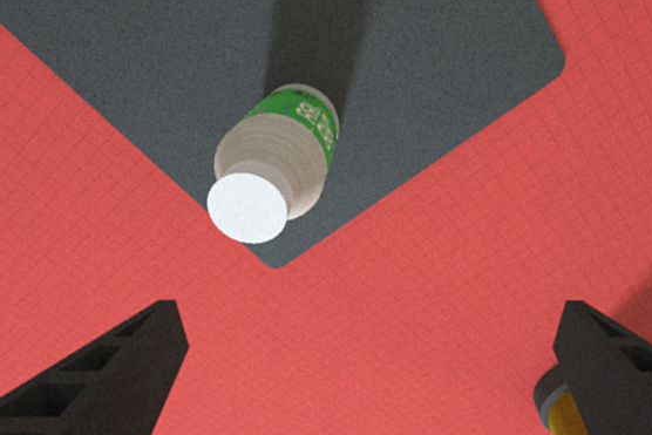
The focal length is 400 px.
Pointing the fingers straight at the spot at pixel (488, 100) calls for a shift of 3 inches to the right and 1 inch up.
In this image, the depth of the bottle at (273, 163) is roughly 6 inches.
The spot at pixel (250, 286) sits 9 inches from the gripper's fingertips.
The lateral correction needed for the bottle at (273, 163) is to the left.
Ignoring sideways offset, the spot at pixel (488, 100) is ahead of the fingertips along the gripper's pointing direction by 7 inches.
